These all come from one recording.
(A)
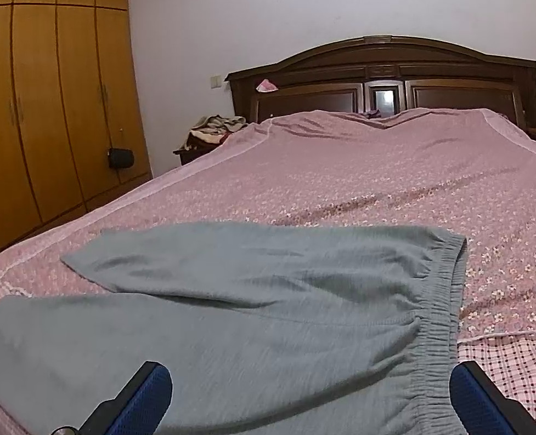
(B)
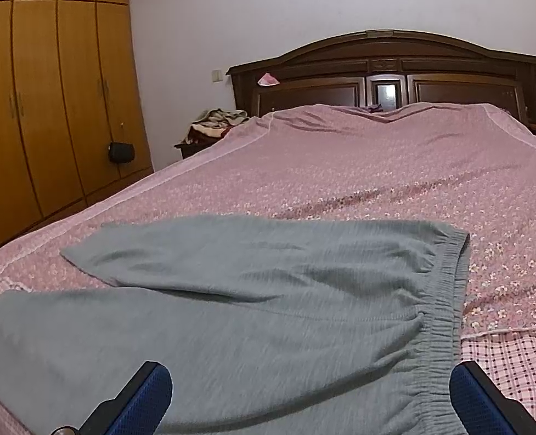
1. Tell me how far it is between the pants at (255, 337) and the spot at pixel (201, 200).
Around 0.47 meters.
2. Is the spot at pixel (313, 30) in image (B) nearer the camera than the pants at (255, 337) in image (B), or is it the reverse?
The pants at (255, 337) in image (B).
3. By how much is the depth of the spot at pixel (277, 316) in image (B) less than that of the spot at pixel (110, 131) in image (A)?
2.14 meters.
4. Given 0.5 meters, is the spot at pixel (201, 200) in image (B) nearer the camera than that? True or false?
False.
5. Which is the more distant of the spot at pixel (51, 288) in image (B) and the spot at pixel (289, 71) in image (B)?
The spot at pixel (289, 71) in image (B).
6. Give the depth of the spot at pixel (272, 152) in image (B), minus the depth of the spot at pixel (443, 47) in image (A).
-0.59 meters.
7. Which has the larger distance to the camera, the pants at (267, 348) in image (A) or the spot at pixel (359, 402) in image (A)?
The pants at (267, 348) in image (A).
